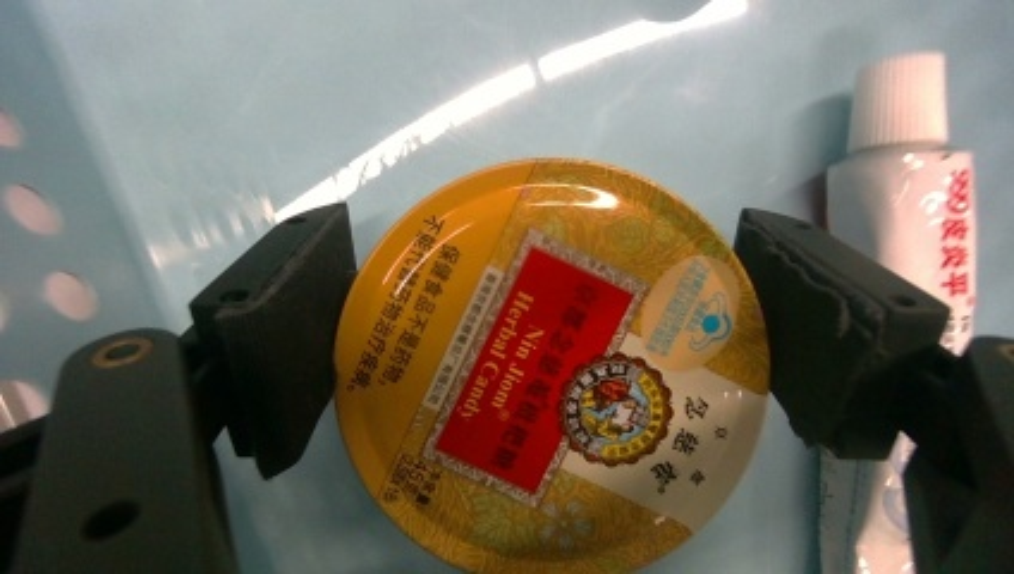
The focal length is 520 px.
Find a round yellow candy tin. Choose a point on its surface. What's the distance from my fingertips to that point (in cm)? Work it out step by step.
Where the fingertips would meet: at (529, 264), depth ≈ 10.8 cm
Round yellow candy tin: at (551, 345), depth ≈ 7.2 cm
Ahead = object depth - fingertip depth = 7.2 - 10.8 = -3.6 cm
Right of the fingertips ≈ 0.1 cm
Down from the fingertips ≈ 1.3 cm
Distance = sqrt(ahead^2 + right^2 + down^2) = sqrt((-3.6)^2 + 0.1^2 + 1.3^2) = 3.8 cm
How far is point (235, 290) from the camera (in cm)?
6.4
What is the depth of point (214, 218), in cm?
10.6
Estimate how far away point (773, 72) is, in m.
0.108
